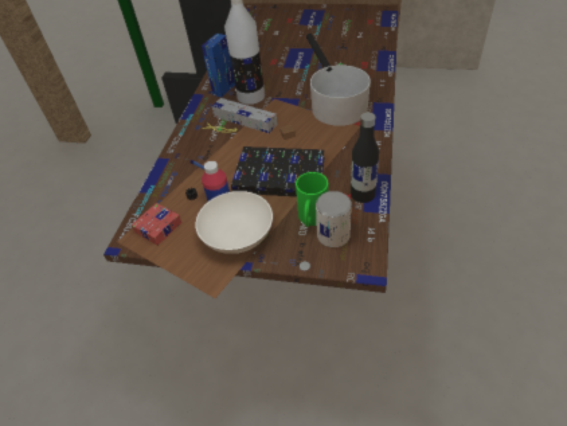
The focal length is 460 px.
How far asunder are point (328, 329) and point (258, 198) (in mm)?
881

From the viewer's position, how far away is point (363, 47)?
62.33 inches

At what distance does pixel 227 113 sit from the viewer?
52.37 inches

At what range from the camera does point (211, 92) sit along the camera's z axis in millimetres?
1467

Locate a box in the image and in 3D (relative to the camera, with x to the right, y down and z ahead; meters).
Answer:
(156, 223), at (-0.293, 0.024, 1.059)

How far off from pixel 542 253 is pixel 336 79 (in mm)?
1220

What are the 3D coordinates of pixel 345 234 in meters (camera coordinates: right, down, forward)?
(0.135, 0.046, 0.985)

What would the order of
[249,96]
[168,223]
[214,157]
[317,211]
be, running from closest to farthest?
[317,211]
[168,223]
[214,157]
[249,96]

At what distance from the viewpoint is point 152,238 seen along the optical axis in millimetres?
1041

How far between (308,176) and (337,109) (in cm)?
31.7

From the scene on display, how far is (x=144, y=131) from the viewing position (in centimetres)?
270.6

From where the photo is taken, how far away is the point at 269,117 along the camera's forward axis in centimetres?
128.4

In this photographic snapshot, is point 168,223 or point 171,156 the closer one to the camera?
point 168,223

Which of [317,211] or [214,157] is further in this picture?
[214,157]

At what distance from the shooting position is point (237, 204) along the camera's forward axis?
1085mm

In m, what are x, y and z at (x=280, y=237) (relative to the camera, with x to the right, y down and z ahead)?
(-0.008, 0.055, 1.042)

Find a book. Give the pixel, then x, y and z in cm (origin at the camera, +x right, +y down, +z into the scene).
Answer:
(274, 169), at (-2.3, -10.9, 115.3)

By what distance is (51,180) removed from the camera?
2470 millimetres

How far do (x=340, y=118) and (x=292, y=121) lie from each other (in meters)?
0.144

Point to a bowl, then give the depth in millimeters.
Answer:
(234, 222), 1077 millimeters
